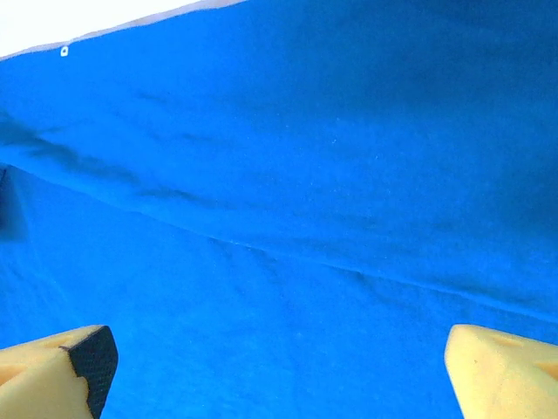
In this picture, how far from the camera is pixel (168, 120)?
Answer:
19.9 cm
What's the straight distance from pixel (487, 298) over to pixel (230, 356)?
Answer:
13.4 cm
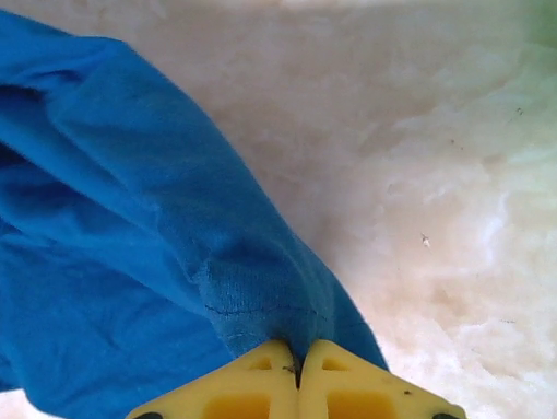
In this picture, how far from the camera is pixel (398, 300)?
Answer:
25.1 cm
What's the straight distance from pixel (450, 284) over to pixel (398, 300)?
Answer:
3.1 cm
